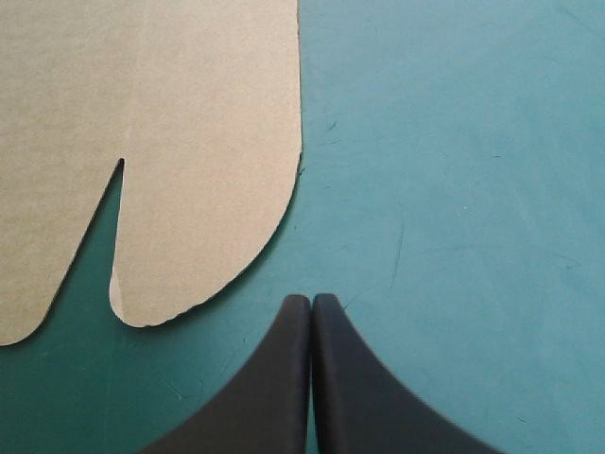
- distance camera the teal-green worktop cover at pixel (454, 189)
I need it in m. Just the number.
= 0.230
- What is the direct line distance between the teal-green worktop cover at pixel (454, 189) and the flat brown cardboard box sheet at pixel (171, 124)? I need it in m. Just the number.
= 0.156
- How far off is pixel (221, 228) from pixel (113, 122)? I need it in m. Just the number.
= 0.094
